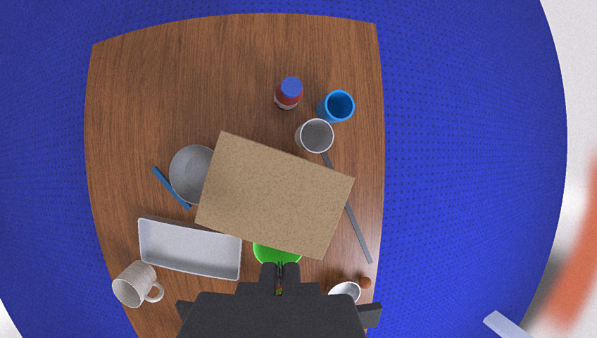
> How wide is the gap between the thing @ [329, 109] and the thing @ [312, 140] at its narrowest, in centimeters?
1.1 cm.
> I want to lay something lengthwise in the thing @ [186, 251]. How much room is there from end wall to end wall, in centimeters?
21.0 cm.
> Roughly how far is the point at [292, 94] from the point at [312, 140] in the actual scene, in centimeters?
12.5 cm.
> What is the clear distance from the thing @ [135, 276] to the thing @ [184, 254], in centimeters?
1.7 cm.
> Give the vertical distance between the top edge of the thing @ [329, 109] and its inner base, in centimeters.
6.8 cm.
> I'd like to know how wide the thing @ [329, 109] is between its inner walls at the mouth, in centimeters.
4.4 cm.
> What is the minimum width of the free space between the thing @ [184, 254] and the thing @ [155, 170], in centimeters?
2.7 cm.
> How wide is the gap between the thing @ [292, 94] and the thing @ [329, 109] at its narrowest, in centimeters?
3.6 cm.
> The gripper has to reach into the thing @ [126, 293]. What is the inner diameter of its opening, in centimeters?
7.0 cm.
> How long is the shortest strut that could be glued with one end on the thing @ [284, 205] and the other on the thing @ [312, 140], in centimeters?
1.3 cm.
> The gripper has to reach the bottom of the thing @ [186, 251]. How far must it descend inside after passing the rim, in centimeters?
2.4 cm.
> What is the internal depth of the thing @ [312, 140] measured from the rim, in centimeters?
7.1 cm.
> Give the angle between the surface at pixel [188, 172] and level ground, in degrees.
1 degree.
